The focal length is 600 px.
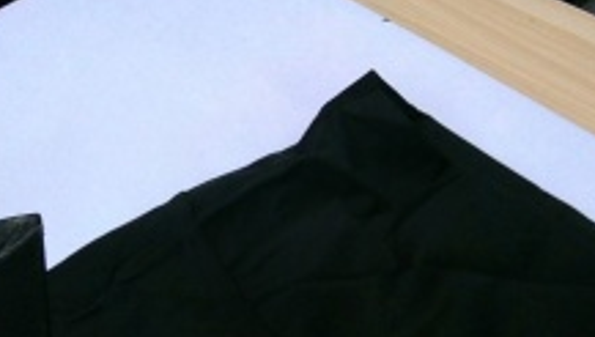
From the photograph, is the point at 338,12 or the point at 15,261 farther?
the point at 338,12

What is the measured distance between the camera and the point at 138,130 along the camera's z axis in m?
0.300

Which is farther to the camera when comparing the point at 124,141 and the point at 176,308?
the point at 124,141

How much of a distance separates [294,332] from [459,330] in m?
0.058

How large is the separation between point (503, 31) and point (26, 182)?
0.270 m

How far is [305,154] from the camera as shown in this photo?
9.64 inches

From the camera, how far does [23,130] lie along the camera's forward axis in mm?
311

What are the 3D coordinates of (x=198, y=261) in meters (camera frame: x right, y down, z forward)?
(-0.039, 0.037, 0.231)

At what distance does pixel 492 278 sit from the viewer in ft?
0.723

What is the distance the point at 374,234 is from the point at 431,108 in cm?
7.9

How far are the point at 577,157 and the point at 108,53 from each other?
252 mm

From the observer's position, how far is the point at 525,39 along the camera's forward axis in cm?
33.8

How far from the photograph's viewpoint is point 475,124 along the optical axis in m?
0.274

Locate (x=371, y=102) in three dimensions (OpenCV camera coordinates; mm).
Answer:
(31, -27, 252)

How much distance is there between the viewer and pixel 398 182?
248 millimetres

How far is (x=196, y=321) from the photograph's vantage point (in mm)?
218

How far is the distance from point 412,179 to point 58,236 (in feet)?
0.514

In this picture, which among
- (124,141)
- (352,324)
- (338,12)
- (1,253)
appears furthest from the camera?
(338,12)

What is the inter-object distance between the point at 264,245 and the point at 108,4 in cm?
22.1

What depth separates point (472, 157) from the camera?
257mm

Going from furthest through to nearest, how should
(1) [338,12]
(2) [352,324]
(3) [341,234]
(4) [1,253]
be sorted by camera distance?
(1) [338,12] → (3) [341,234] → (2) [352,324] → (4) [1,253]

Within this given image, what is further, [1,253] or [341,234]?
[341,234]

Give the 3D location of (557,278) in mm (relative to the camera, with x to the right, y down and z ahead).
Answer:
(94, 40, 218)
